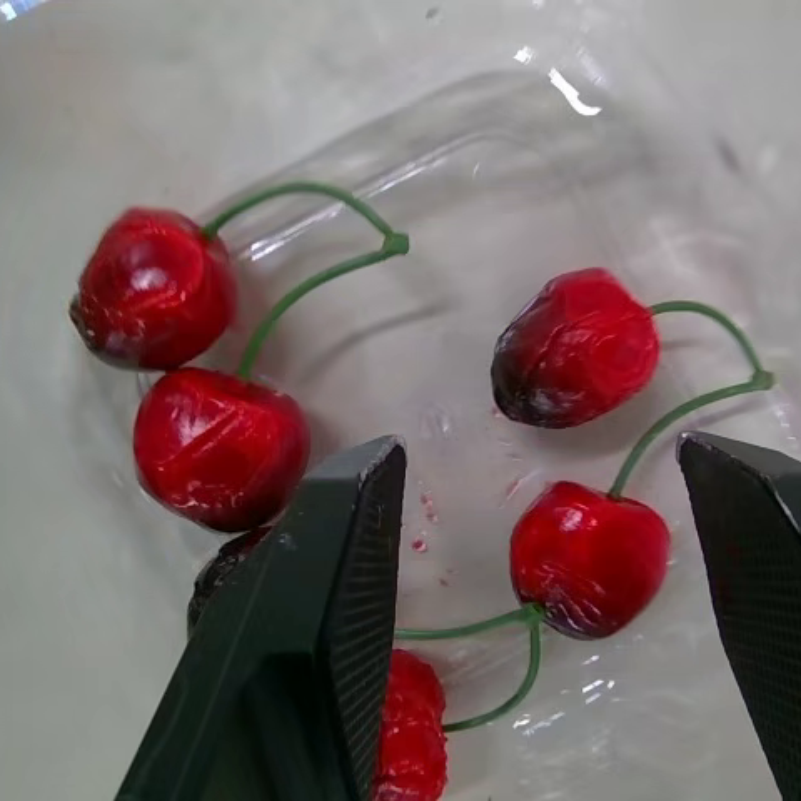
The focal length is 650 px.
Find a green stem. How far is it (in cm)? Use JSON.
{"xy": [761, 379], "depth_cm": 13.4}
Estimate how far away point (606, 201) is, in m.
0.132
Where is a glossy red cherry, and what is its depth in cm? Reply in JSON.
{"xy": [579, 349], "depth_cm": 11.3}
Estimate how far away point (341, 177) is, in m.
0.131
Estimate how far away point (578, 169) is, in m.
0.132
